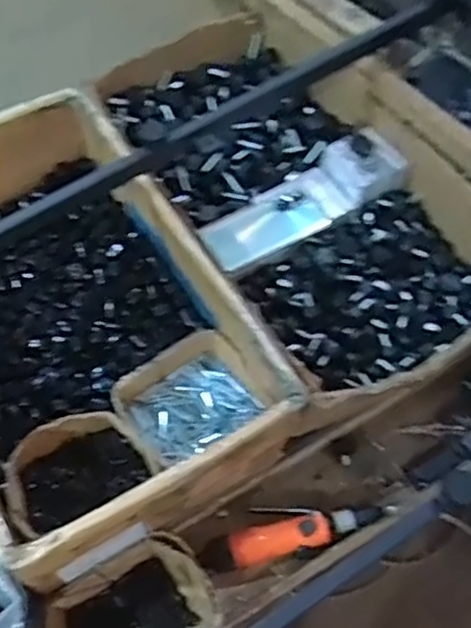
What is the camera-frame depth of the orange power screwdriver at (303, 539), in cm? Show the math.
Edge pixels: (202, 567), (384, 508)
Physical size across the view ≈ 22.7 cm
Size in the image = √((384 − 202)² + (567 − 508)²) = 191 px
Focal length ≈ 700 px
Depth = focal length × physical size / size in the image = 700 × 22.7 / 191 = 83.2 cm
